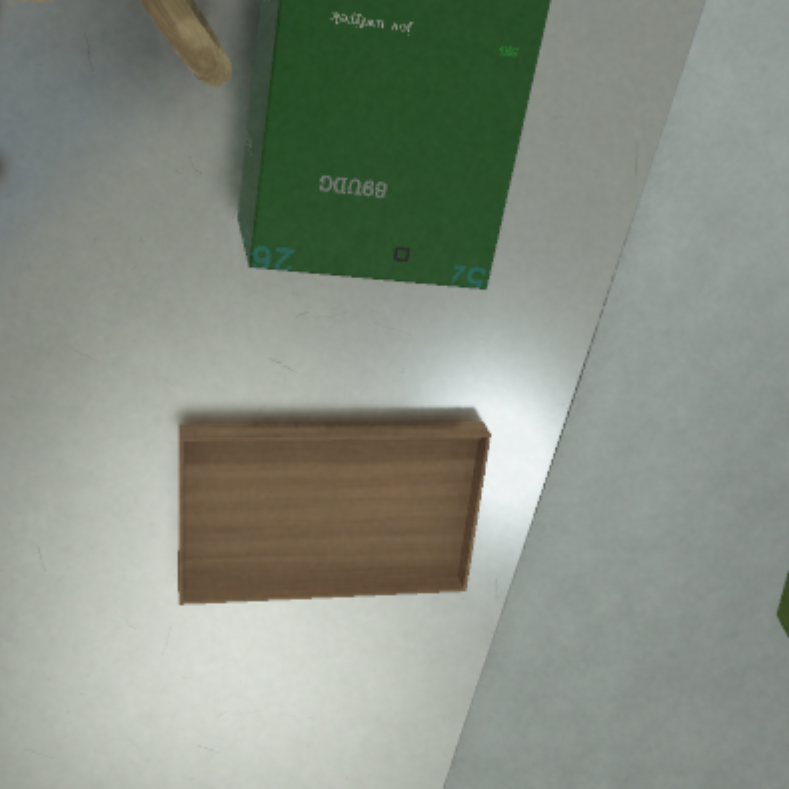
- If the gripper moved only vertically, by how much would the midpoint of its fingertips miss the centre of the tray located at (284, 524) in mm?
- 177 mm
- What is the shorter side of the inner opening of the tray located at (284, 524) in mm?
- 81 mm
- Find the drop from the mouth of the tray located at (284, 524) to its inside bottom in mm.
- 10 mm
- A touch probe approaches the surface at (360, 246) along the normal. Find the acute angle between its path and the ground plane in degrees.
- 90°
